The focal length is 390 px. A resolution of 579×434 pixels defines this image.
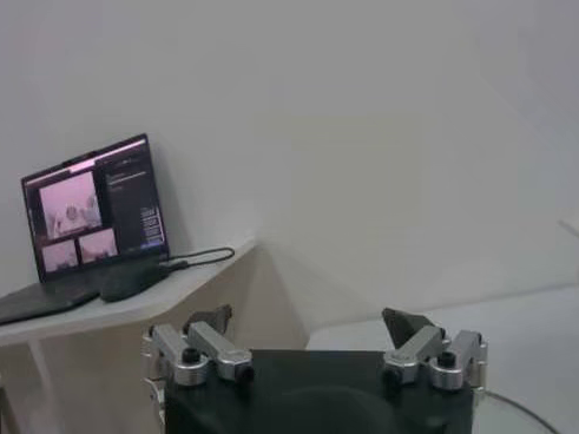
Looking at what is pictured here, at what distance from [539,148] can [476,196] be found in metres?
0.117

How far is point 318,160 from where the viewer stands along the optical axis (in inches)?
27.83

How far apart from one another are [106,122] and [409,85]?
0.615 meters

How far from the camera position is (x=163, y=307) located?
18.08 inches

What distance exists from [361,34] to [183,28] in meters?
0.341

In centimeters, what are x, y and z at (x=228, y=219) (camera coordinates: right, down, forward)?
(-12.2, 0.6, 77.6)

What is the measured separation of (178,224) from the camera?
2.657ft

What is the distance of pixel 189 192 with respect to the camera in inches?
31.20

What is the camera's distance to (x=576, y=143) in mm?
589

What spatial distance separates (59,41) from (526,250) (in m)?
0.998

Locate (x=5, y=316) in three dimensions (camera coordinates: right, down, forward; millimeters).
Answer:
(-416, 146, 566)

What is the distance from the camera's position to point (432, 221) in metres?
0.665

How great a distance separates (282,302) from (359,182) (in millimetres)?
280

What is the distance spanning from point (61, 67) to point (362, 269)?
761 mm

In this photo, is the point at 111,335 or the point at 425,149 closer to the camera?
the point at 425,149

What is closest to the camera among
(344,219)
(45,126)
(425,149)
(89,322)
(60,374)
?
(89,322)

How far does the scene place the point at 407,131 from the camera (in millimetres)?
656

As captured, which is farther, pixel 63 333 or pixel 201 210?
pixel 201 210

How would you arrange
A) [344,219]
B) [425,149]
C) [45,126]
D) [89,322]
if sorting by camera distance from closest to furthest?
[89,322]
[425,149]
[344,219]
[45,126]

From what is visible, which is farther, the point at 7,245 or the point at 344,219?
the point at 7,245

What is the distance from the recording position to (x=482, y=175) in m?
0.633

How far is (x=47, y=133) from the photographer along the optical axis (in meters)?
0.872

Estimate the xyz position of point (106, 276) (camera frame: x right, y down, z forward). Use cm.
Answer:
(-25.9, 8.4, 55.0)
